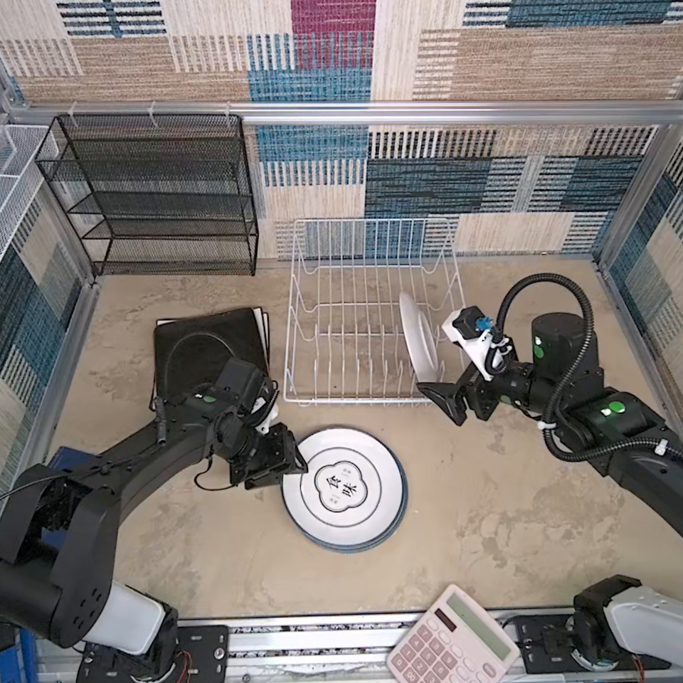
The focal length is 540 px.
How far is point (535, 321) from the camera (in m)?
0.627
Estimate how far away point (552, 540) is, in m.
0.849
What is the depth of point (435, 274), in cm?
119.7
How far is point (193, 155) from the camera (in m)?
1.046
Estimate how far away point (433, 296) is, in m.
1.129
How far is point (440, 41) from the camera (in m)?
0.884
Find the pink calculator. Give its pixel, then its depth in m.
(459, 665), 0.721 m
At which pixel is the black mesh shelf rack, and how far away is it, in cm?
(123, 186), 110.7 cm
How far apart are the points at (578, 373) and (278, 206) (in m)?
0.749
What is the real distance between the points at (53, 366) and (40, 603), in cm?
77.2
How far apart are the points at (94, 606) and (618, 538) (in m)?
0.771
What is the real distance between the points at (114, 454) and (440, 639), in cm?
52.4
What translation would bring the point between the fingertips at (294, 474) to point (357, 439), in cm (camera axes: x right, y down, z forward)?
10.3, -4.4, 5.0
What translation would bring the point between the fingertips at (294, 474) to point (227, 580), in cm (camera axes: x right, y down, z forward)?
-9.9, 14.5, -5.0
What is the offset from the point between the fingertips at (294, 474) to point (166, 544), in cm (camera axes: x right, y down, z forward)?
-20.1, 10.6, -1.6
